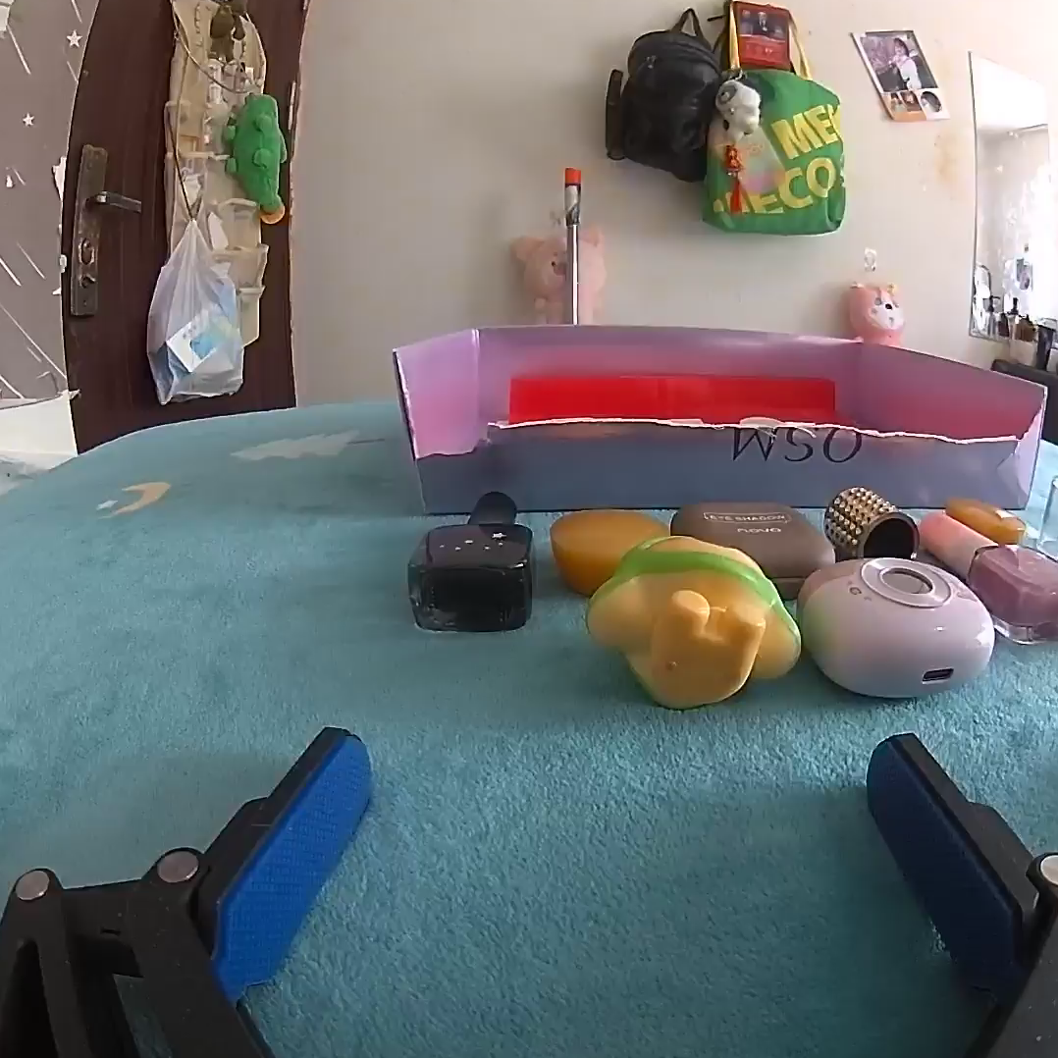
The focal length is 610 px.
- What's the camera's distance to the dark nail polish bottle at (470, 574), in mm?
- The camera is 158 millimeters from the dark nail polish bottle at (470, 574).
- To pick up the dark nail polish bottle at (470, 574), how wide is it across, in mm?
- Looks like 34 millimeters.
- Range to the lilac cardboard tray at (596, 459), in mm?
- Its depth is about 231 millimeters.
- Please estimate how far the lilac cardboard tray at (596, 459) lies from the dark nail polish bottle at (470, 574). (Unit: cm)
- ~9 centimeters
